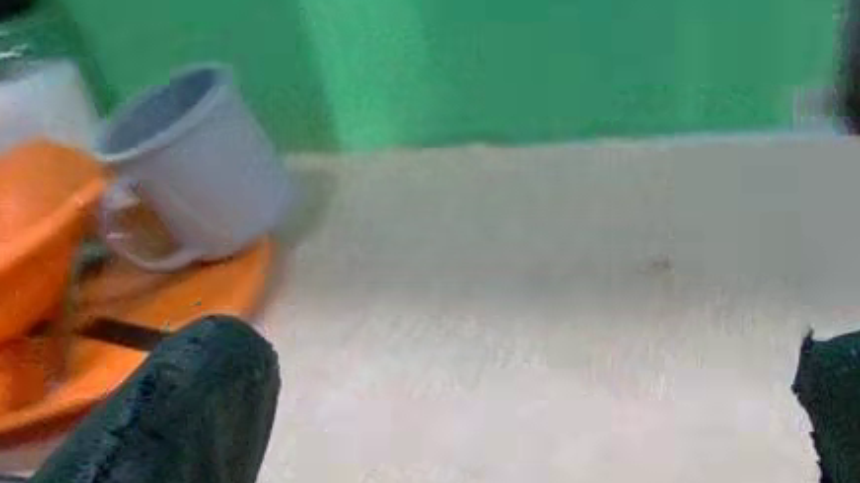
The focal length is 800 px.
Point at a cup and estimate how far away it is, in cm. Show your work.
Position in the image: (184, 146)
Opposite edges: (101, 221), (263, 131)
Size in the image = √((263 − 101)² + (221 − 131)²) = 185 px
Real size ≈ 9.6 cm
Distance from the camera = focal length × real size / size in the image = 800 × 9.6 / 185 = 41.5 cm
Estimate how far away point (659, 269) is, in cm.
38.8
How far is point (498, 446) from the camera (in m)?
0.302
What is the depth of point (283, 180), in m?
0.461
